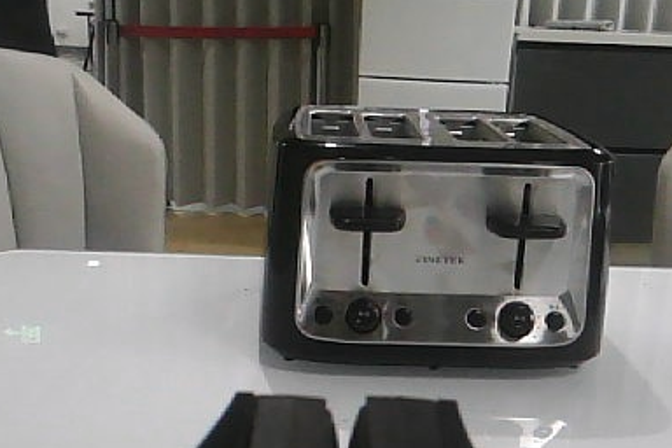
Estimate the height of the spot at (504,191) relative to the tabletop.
Its height is 14.3 cm.
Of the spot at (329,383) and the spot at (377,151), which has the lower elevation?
The spot at (329,383) is lower.
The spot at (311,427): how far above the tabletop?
Its height is 21.7 cm.
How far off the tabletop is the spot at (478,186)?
It's 14.5 cm up.
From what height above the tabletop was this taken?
The camera is at 26.9 cm.
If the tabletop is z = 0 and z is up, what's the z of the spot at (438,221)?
Its height is 11.8 cm.
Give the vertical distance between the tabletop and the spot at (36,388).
It's 0.0 cm up.
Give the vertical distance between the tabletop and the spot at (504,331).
Its height is 3.9 cm.
